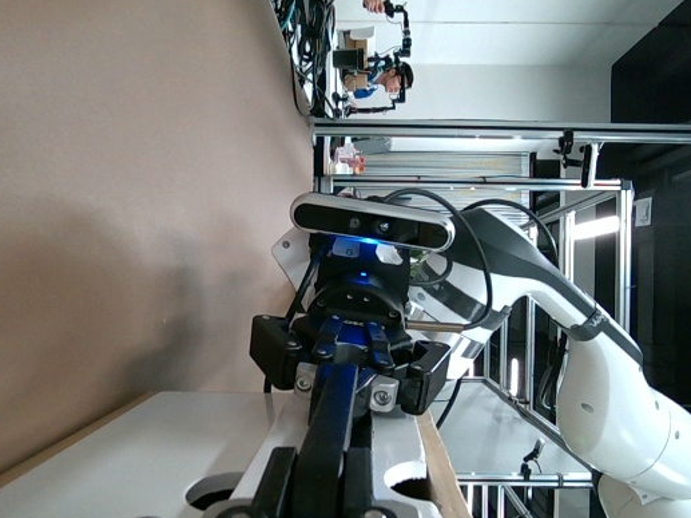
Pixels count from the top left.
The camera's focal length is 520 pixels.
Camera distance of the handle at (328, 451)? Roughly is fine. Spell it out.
one hundred forty-two millimetres
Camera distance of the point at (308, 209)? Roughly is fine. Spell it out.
three hundred twenty-six millimetres
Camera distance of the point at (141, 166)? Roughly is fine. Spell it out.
four hundred seven millimetres
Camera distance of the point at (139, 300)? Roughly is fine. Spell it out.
four hundred six millimetres
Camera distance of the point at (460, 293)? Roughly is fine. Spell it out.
four hundred ninety-five millimetres
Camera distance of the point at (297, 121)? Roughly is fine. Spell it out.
one thousand one hundred seventy-three millimetres
